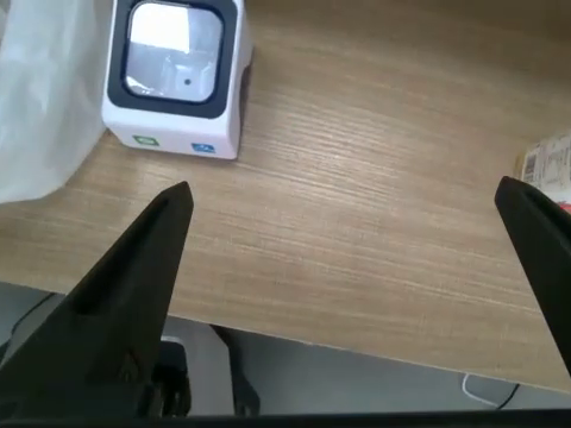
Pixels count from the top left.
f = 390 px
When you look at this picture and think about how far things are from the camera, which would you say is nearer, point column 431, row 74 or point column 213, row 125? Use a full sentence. Out of point column 431, row 74 and point column 213, row 125, closest to the camera is point column 213, row 125.
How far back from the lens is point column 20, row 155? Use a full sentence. The range from the camera to point column 20, row 155 is 28 centimetres.
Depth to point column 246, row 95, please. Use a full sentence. The range from the camera to point column 246, row 95 is 32 centimetres.
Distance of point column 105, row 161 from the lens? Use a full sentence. The distance between the lens and point column 105, row 161 is 31 centimetres.
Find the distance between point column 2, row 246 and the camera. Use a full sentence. From where the picture was taken, point column 2, row 246 is about 30 centimetres away.
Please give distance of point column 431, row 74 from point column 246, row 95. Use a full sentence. The 3D distance between point column 431, row 74 and point column 246, row 95 comes to 16 centimetres.
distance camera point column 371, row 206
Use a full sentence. Looking through the camera, point column 371, row 206 is about 31 centimetres away.
